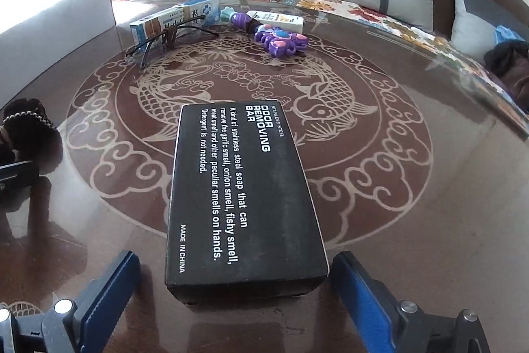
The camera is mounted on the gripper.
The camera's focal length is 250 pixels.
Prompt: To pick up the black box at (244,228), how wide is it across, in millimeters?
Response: 59 mm, roughly.

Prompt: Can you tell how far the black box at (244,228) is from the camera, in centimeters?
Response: Estimated at 9.4 cm.

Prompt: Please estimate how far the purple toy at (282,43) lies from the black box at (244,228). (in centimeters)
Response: I get 22.3 cm.

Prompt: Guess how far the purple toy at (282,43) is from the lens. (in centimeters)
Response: Around 23.3 cm.

